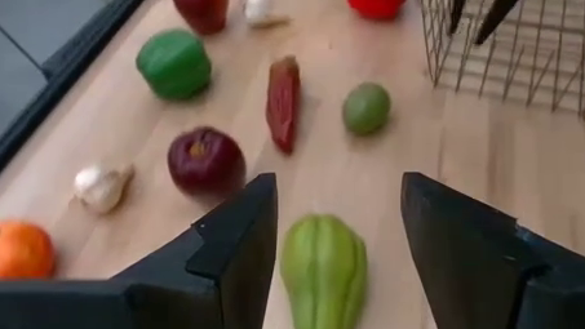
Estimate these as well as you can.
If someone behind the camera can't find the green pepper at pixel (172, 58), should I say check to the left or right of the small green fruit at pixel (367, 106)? left
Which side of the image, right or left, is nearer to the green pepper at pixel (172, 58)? left
